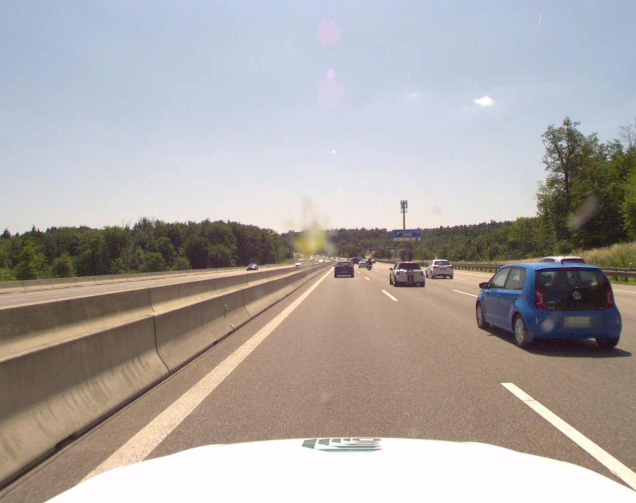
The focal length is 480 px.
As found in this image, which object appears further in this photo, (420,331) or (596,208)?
(596,208)

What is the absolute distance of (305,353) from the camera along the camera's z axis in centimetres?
791

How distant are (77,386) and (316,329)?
6.45 meters

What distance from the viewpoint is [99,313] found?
9633 millimetres

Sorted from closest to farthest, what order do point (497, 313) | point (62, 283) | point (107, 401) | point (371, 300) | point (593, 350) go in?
point (107, 401) → point (593, 350) → point (497, 313) → point (371, 300) → point (62, 283)

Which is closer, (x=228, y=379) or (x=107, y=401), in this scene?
(x=107, y=401)

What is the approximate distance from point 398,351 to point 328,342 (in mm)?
1611

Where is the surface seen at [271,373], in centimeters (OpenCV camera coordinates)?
(-61, 164, 662)

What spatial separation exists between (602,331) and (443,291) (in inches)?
608

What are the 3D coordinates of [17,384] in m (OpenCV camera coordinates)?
(-2.31, 1.02, 3.82)

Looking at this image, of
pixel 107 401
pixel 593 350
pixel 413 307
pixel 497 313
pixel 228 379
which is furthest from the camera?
pixel 413 307

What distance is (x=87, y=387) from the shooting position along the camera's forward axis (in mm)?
4754

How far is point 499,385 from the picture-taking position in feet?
18.7

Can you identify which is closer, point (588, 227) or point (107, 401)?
point (107, 401)

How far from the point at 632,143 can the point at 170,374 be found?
8687cm

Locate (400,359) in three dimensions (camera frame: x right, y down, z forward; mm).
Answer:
(1268, 1638, 7333)

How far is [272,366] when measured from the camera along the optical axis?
704 centimetres

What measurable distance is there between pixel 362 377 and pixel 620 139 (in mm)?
85032

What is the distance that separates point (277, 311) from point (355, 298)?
16.7 ft

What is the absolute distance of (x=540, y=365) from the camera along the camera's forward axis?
6675 millimetres

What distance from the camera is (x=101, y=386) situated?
16.4 feet

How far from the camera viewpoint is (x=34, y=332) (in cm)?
767

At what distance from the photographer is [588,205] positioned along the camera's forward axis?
63879 mm
